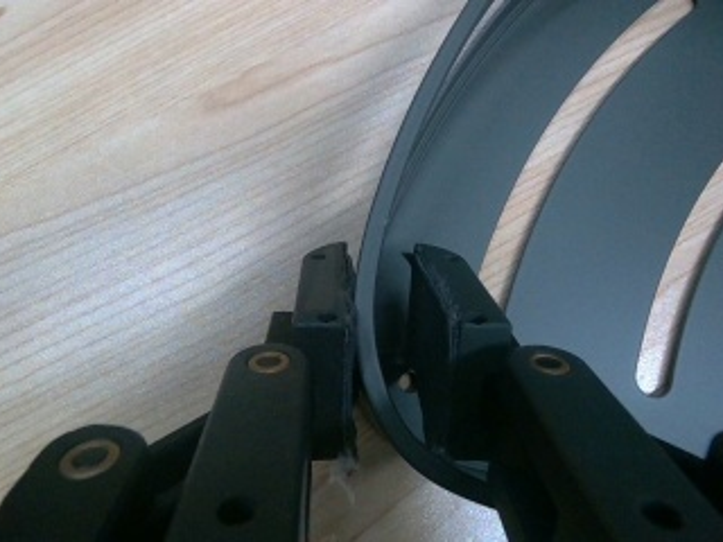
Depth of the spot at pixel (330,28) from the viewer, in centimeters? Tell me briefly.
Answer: Relative to the camera, the spot at pixel (330,28) sits at a depth of 13.1 centimeters.
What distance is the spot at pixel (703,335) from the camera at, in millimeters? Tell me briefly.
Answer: In this image, the depth of the spot at pixel (703,335) is roughly 118 millimeters.
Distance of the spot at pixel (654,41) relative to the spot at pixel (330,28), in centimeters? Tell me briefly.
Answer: Between the spot at pixel (330,28) and the spot at pixel (654,41), the distance is 8.6 centimeters.
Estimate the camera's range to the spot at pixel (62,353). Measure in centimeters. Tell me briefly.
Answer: The spot at pixel (62,353) sits 10.9 centimeters from the camera.
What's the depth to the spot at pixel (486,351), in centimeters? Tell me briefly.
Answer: The z-distance from the camera to the spot at pixel (486,351) is 7.5 centimeters.
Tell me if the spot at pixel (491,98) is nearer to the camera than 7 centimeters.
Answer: no
